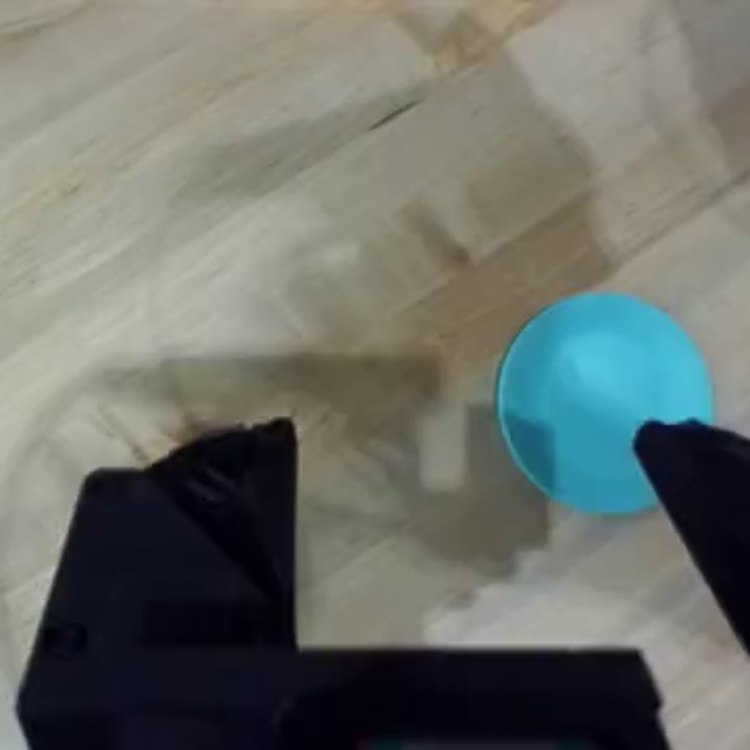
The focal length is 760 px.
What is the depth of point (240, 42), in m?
0.406
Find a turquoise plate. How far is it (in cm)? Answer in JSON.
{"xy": [605, 371], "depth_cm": 39.8}
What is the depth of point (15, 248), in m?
0.389
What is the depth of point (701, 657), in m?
0.393
